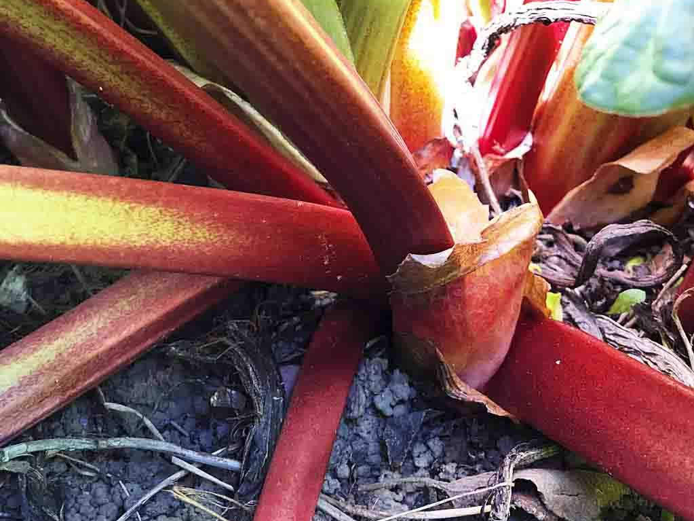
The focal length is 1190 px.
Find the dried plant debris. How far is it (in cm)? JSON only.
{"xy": [256, 386], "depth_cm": 49.3}
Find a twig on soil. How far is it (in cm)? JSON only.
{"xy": [407, 512], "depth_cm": 46.6}
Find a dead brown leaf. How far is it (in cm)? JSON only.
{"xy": [621, 183], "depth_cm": 57.4}
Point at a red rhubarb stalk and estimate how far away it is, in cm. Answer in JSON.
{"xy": [293, 79], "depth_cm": 39.6}
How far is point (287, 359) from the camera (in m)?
0.513
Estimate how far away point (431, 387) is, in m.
0.493
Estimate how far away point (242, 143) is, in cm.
50.4
